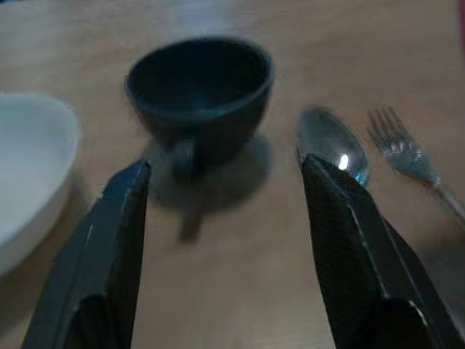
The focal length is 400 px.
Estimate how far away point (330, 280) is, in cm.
8.5
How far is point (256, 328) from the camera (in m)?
0.18
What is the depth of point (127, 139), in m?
0.29
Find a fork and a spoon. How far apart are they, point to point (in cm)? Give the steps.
Fork: at (406, 156), depth ≈ 24.2 cm
Spoon: at (331, 144), depth ≈ 25.6 cm
Gap in the image plane ≈ 4.1 cm
Depth gap = 25.6 - 24.2 = 1.4 cm
Straight-line distance = √(gap in the image plane² + depth gap²) = √(4.1² + 1.4²) = 4.3 cm
